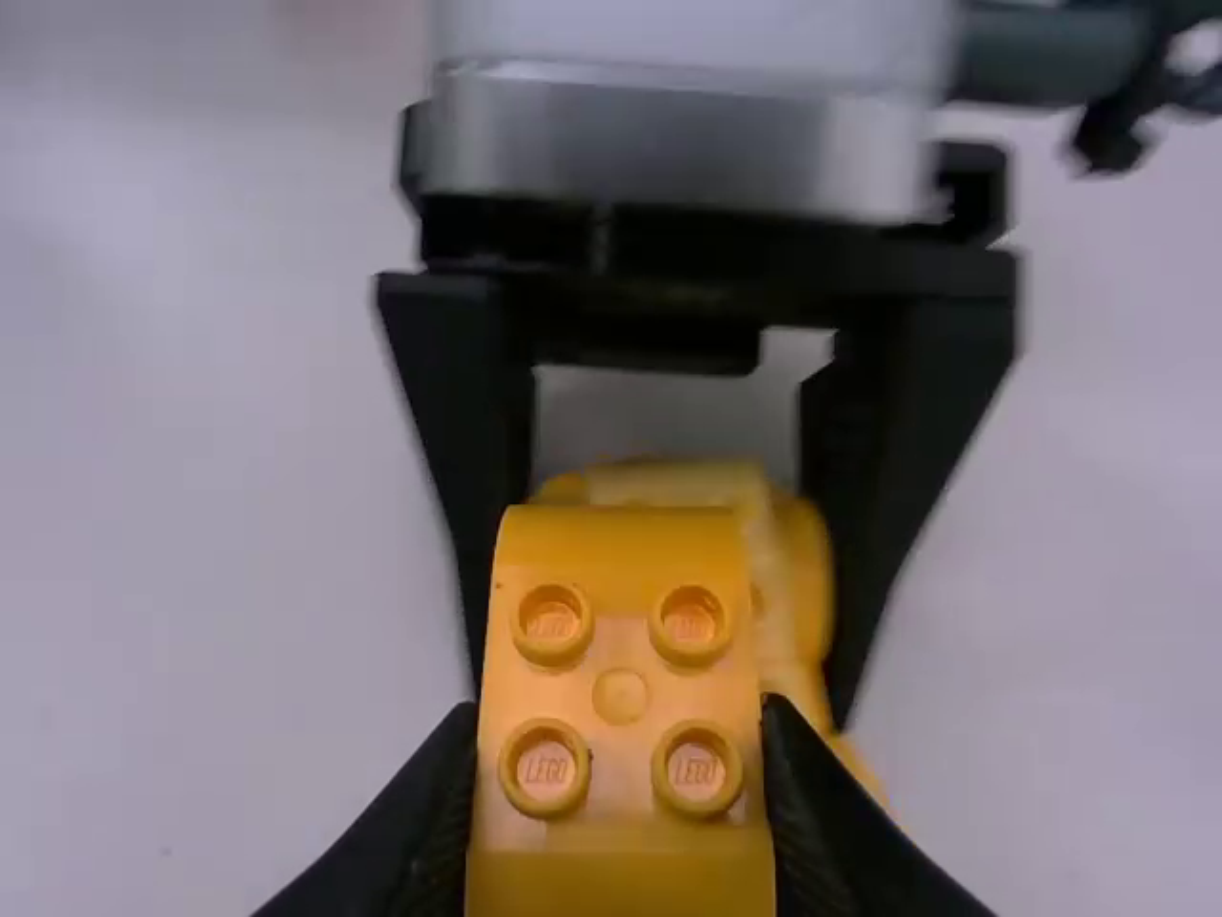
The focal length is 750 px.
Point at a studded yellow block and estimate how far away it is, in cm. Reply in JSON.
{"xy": [617, 784], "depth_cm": 8.1}
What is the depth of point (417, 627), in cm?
15.8
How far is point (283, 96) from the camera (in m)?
0.278
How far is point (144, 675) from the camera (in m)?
0.149
